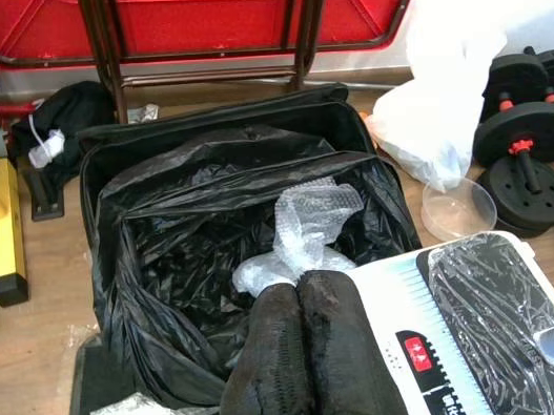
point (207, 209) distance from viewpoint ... 633 millimeters
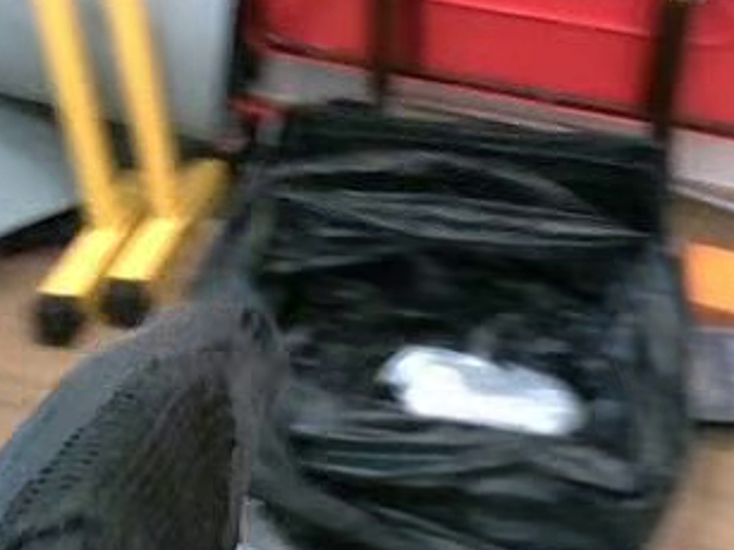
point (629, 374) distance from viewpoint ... 953 millimeters
